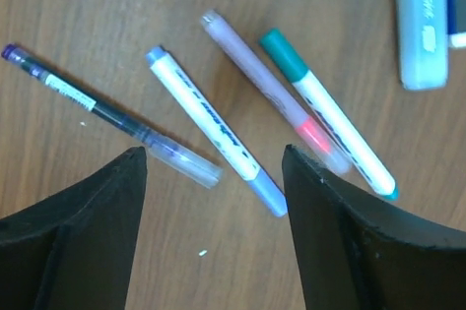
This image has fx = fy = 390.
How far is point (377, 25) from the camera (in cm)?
21.3
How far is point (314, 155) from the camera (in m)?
0.230
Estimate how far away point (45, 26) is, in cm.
21.6
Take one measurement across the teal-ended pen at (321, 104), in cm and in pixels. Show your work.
Real size ≈ 12.2 cm
Edges: (267, 33), (394, 198)
Size in the image = sqrt((394 - 267)^2 + (198 - 33)^2) = 208 px
